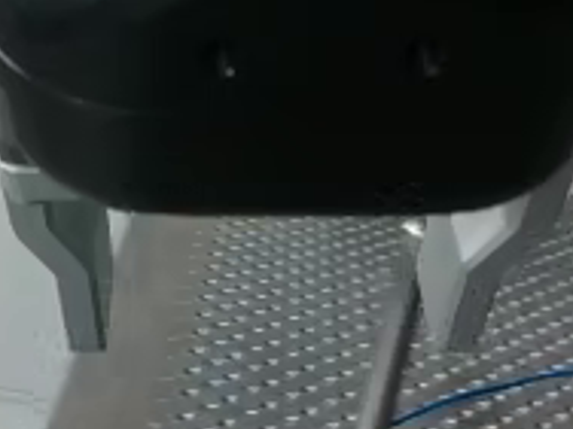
Depth to the post seen at [370, 424], please. Give it in metres. Round it. Leave out the unit.
0.32

I'm wondering how far pixel [562, 360] is from the post seen at [370, 424]. Give it in metres. Round it. Leave out the unit.
0.26

Of the two, pixel [150, 384] and pixel [358, 333], which is closest to the camera?
pixel [150, 384]

